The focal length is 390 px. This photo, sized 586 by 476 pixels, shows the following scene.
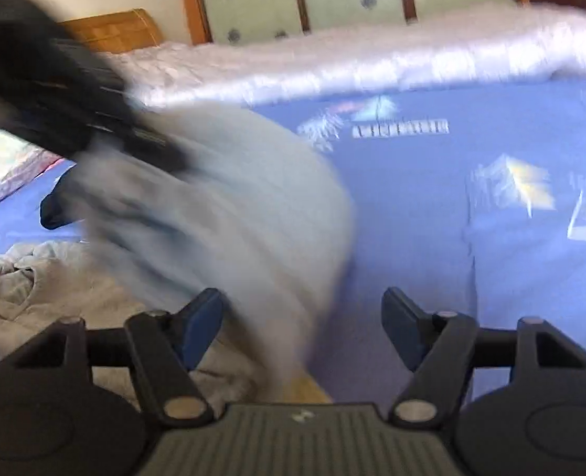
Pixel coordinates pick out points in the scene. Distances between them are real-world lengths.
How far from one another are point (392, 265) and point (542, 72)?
74.4 centimetres

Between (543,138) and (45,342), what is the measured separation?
1.902ft

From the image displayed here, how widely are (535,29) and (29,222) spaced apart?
1.139m

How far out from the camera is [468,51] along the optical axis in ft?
2.442

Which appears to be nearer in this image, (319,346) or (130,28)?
(319,346)

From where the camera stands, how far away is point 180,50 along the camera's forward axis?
5.037 ft

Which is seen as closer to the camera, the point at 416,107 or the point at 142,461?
the point at 142,461

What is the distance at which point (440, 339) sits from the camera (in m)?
0.081

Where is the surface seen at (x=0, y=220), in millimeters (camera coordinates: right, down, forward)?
(-580, -22, 620)

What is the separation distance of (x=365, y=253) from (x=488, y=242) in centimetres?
10.6

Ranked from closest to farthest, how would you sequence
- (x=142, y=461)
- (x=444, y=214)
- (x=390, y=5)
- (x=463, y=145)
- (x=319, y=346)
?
(x=142, y=461), (x=319, y=346), (x=444, y=214), (x=463, y=145), (x=390, y=5)

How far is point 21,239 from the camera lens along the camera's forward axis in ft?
1.691

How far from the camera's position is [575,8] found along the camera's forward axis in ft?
5.219

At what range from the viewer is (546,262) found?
0.260 meters

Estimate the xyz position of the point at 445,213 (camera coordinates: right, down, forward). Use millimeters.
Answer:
(147, -22, 357)

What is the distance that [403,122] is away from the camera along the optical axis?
61.3cm

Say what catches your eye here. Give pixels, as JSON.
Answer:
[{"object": "grey garment", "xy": [30, 291]}]

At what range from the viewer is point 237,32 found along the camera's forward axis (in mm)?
2054
